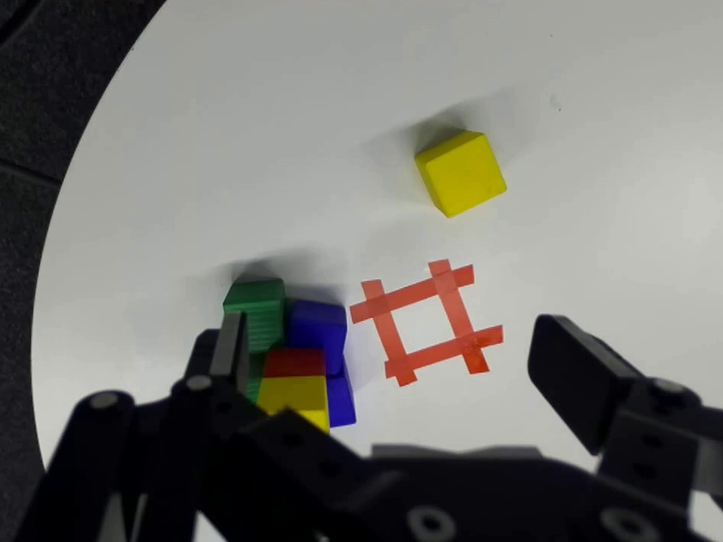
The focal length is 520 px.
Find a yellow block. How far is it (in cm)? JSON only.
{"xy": [298, 392], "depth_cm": 39.1}
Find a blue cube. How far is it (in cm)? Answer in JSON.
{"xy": [342, 417], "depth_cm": 47.2}
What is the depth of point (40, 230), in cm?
127.7
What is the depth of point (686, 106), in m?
0.42
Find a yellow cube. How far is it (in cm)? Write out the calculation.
Location: (457, 164)
Edge pixels: (427, 188), (494, 156)
Size in pixels = √((494 - 427)² + (188 - 156)²) = 74 px
True size ≈ 5.4 cm
Distance = focal length × true size / size in pixels = 520 × 5.4 / 74 = 37.9 cm
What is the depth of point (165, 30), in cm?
43.3
